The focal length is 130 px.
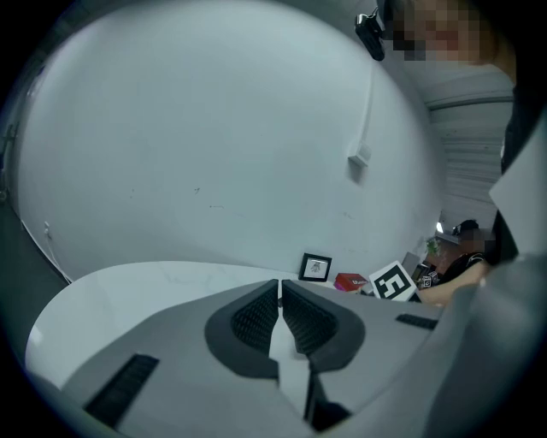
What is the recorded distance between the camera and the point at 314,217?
0.494 meters

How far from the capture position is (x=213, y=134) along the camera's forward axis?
13.56 inches

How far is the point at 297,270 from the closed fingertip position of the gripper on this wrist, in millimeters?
466

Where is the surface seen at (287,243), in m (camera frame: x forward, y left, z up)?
(0.491, -0.050, -0.098)

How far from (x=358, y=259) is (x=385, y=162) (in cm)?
54.5

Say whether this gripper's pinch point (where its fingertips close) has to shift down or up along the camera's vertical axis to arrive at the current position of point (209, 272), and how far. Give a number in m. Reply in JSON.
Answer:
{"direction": "down", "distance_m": 0.114}

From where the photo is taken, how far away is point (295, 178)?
0.440 meters

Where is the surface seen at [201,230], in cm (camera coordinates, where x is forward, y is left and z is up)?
(40.4, 25.0, -4.2)

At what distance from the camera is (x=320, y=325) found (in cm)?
5.9

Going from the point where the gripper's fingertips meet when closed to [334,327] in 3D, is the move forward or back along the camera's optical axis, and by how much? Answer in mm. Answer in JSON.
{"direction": "back", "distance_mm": 62}

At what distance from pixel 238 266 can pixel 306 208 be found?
0.331 metres

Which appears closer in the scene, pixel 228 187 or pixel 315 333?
pixel 315 333

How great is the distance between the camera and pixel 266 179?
41.9 centimetres

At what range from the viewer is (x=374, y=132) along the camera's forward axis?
1.544 ft

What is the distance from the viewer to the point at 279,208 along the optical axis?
0.453 metres

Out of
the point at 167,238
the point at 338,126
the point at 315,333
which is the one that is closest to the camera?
the point at 315,333

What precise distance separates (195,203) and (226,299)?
399mm

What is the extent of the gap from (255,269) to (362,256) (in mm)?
592

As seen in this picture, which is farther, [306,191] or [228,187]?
[306,191]

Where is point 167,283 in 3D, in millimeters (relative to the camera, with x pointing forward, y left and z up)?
(246, 265, -163)

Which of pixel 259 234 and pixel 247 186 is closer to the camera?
pixel 247 186

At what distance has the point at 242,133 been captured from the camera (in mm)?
364

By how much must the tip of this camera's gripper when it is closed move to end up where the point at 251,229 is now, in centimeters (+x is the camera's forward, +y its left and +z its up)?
(33.6, 8.9, 1.3)

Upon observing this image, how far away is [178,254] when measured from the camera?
399 millimetres

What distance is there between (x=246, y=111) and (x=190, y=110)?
0.620 ft

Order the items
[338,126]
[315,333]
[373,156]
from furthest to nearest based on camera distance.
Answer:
[373,156] > [338,126] > [315,333]

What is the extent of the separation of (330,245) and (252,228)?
352 mm
